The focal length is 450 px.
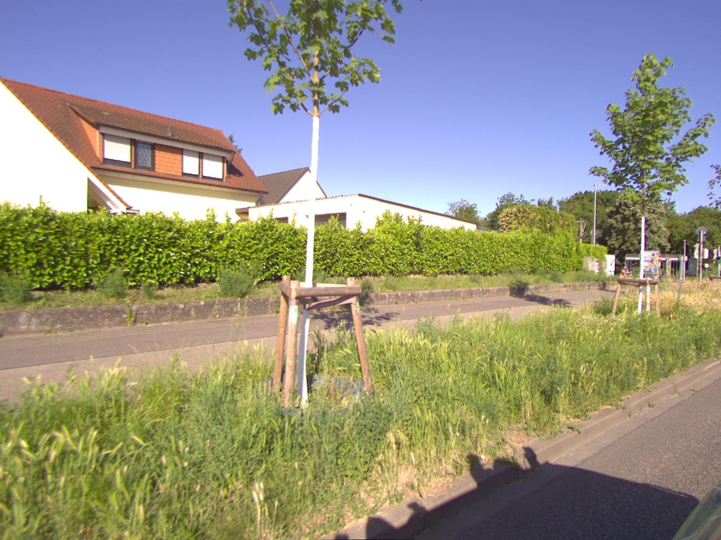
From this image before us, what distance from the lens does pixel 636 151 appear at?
899 cm

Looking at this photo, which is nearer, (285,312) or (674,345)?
(285,312)

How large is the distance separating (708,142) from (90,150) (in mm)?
18989

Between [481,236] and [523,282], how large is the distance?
238 centimetres

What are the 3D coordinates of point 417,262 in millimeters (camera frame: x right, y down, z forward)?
(1934, -249, 15150)

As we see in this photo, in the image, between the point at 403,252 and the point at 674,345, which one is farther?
the point at 403,252

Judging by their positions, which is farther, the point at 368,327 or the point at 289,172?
the point at 289,172

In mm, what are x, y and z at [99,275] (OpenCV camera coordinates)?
(-4670, 86, 8119)

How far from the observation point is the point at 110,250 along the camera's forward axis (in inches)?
327

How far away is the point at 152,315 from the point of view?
783cm

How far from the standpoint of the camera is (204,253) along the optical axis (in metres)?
9.65

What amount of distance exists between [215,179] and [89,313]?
13.7 m

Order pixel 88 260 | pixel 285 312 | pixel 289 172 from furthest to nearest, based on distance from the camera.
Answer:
pixel 289 172 > pixel 88 260 > pixel 285 312

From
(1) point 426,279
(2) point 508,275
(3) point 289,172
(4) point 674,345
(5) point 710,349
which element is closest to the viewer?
(4) point 674,345

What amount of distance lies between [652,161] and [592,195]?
2691 inches

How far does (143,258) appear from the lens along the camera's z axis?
8.78m

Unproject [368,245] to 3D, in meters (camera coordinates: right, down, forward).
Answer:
(0.26, -0.70, 13.29)

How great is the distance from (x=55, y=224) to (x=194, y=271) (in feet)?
8.75

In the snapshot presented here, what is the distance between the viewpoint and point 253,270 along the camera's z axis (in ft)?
32.5

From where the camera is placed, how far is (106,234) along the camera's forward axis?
8.30 metres

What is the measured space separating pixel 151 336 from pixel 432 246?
34.9 feet

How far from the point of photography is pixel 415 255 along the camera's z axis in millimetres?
14796

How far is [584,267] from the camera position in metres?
26.3
